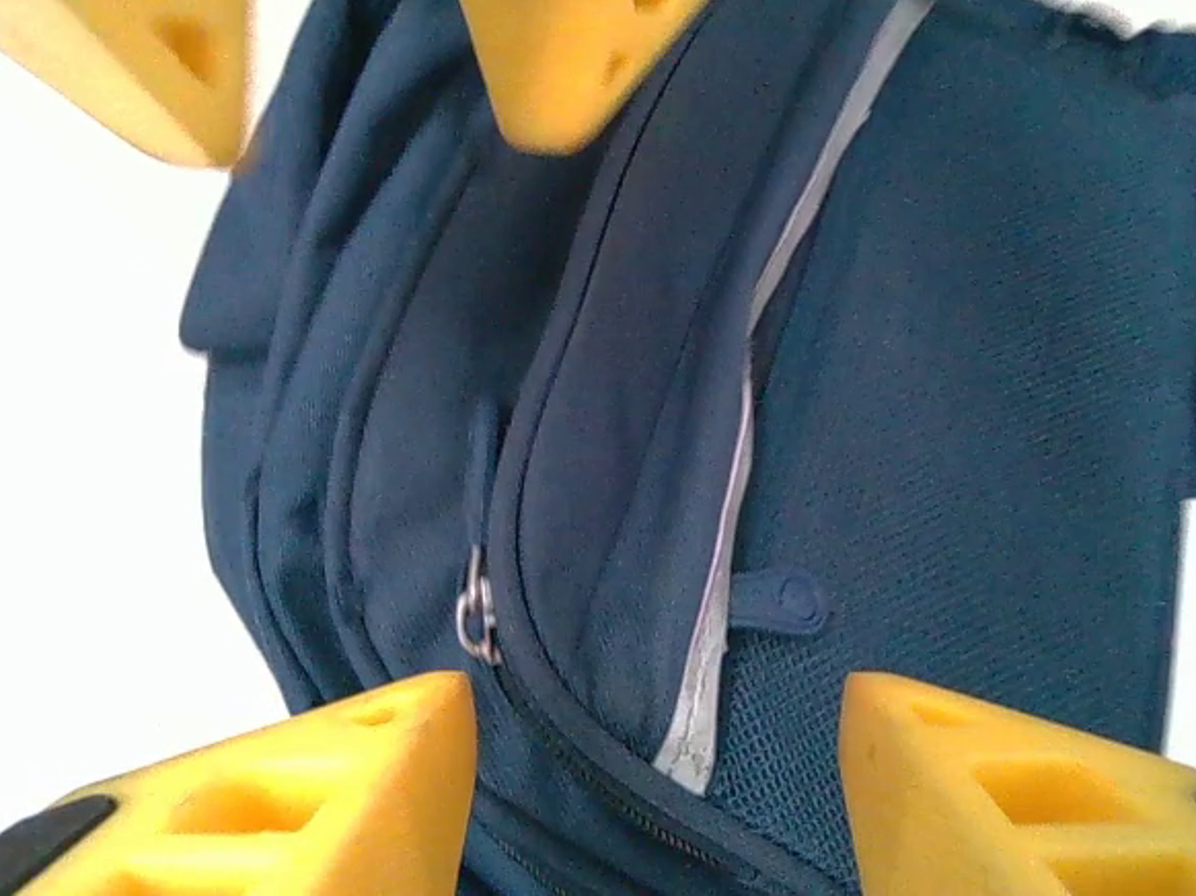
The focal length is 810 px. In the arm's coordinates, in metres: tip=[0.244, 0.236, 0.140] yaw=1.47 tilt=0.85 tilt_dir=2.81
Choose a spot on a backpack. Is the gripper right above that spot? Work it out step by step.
Backpack: at (781, 391)
Spot straight below the gripper: (585, 719)
Error right in the picture ≈ 0.040 m
Error up in the picture ≈ 0.065 m
Picture right, in the arm's axes = (cos(yaw), sin(yaw)) = (cos(1.47), sin(1.47)) = (0.101, 0.995)
Picture up, in the arm's axes = (-sin(yaw), cos(yaw)) = (-0.995, 0.101)
Move = error right * picture right + error up * picture up = 0.040 * (0.101, 0.995) + 0.065 * (-0.995, 0.101) = (-0.061, 0.046) m
Target = tip + move = (0.244, 0.236) + (-0.061, 0.046) = (0.183, 0.282) m
Distance to move = sqrt((-0.061)^2 + 0.046^2) = 0.076 m
Lined up (within 0.02 m)? 0.076 >= 0.02, so no
